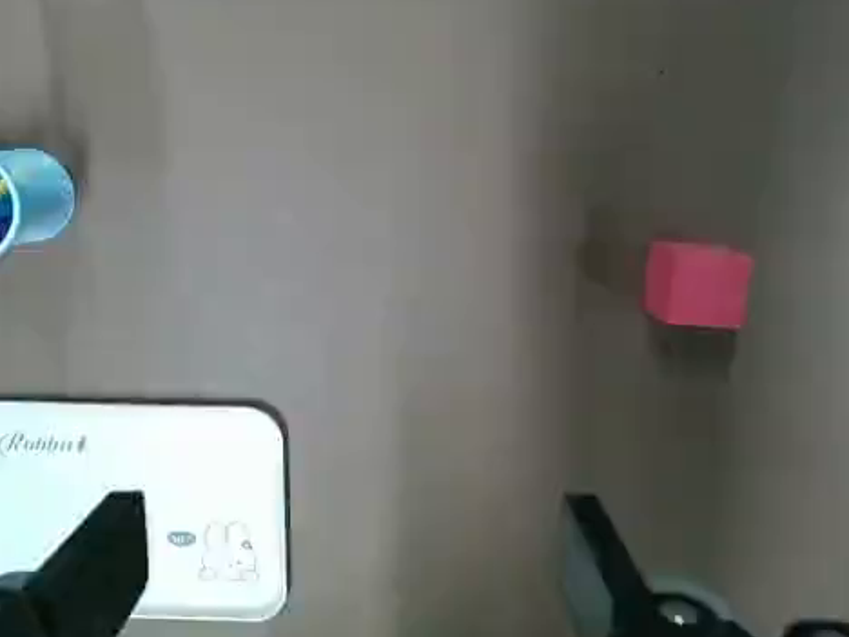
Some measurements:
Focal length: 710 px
Is the red block at pixel <695, 284> narrow enough for the fingers, given they open to 10 centimeters?
1) Yes 2) No
1
Left or right: which way does the white tray at pixel <39, 461> travel to reach the red block at pixel <695, 284> in this shot?
1) left 2) right
2
Which direction in the image, down or up, should the white tray at pixel <39, 461> be moved toward the red block at pixel <695, 284>?
1) up 2) down
1
